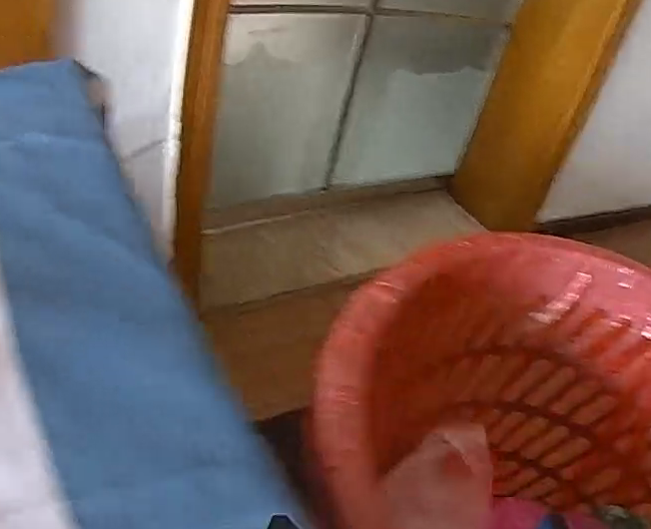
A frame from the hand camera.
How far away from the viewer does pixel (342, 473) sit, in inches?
Pixel (342, 473) lies at roughly 7.6 in from the camera.

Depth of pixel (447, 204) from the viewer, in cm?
The range from the camera to pixel (447, 204) is 181.8 cm.

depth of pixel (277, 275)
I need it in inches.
The camera is separated from pixel (277, 275) by 56.1 in.

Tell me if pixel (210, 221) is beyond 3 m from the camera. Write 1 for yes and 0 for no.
0

